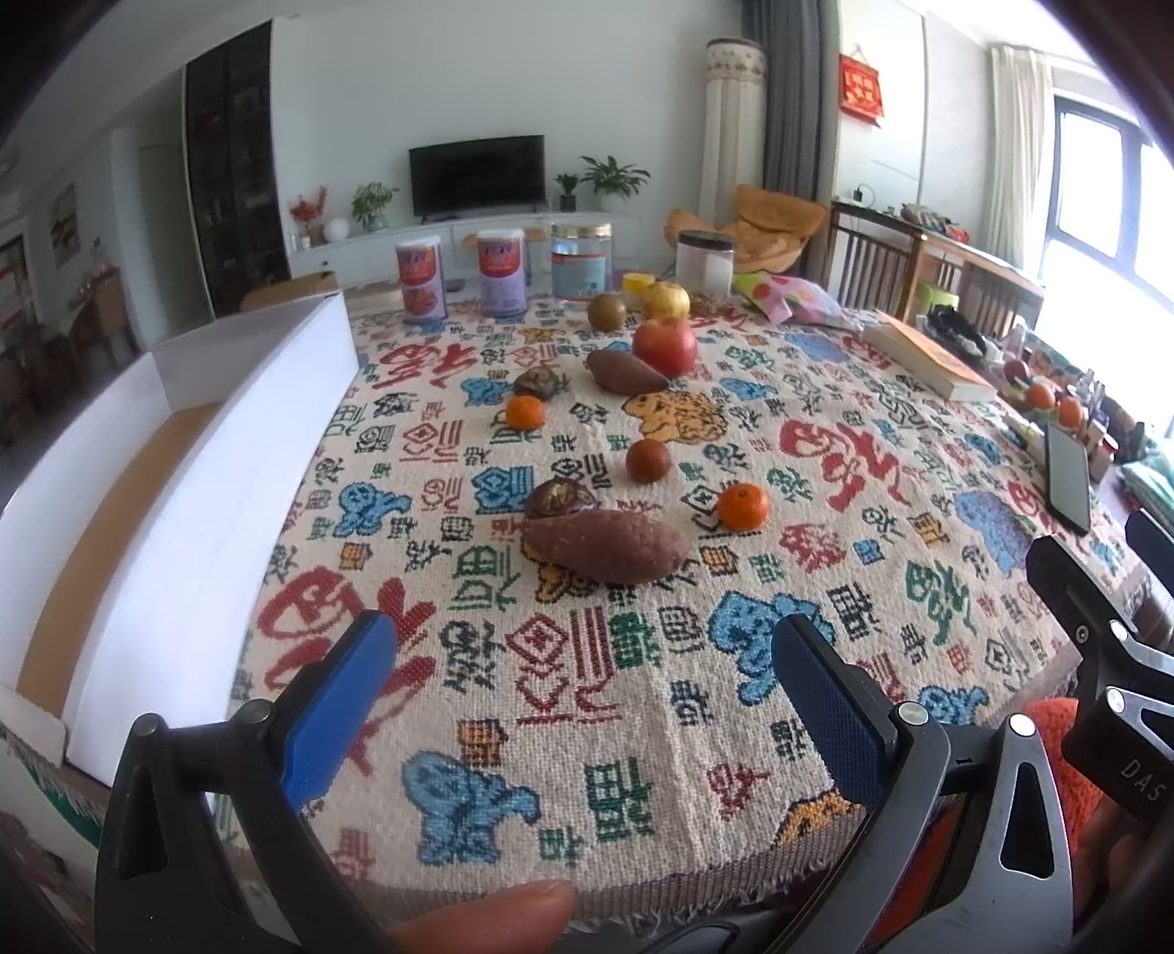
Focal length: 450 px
(1) If the book at (x=902, y=343) were moved to the other side of the dark round fruit at (x=646, y=461), which way would it travel in the picture, right or left?
Solution: left
(2) If this photo is mirrored horizontally, which side of the book at (x=902, y=343) will the brown sweet potato at (x=596, y=544) be on, right or left?
Solution: right
(3) If pixel size alone were used to judge real size, would that method overestimate or underestimate the dark round fruit at (x=646, y=461) relative to the book at (x=902, y=343)?
Solution: overestimate
